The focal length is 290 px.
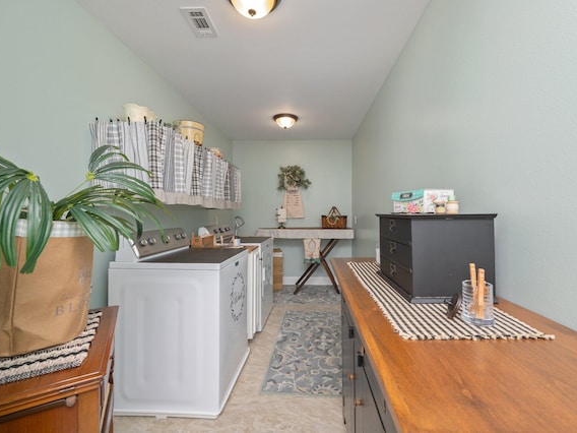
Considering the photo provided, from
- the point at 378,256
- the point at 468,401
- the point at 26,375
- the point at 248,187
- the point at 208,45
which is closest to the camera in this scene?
the point at 468,401

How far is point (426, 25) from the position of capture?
164 centimetres

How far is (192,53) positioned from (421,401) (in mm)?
2462

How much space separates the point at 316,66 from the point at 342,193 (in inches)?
101

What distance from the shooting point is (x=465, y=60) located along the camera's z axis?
124 centimetres

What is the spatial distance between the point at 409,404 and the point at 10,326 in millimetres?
905

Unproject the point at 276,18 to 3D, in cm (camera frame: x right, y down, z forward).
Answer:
(-7, -119, 176)

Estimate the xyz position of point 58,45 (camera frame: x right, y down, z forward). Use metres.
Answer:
(-1.20, -0.90, 1.58)

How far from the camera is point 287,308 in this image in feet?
11.9

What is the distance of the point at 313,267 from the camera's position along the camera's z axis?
4.37 m

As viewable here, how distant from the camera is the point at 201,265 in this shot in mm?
1747

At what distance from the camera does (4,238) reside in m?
0.63

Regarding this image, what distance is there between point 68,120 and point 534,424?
2.16m

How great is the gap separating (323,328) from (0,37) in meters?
2.98

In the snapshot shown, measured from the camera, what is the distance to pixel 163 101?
2594 millimetres

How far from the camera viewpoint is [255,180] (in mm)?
4753

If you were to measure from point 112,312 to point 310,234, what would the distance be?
3073 millimetres

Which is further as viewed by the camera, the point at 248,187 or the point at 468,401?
the point at 248,187

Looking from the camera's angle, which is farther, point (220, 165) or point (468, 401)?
point (220, 165)

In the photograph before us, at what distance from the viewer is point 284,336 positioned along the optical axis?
9.17ft

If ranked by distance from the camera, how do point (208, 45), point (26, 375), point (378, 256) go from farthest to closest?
point (208, 45), point (378, 256), point (26, 375)

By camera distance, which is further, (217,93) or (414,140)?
(217,93)

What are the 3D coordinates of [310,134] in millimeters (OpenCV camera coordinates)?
(340, -1234, 4360)
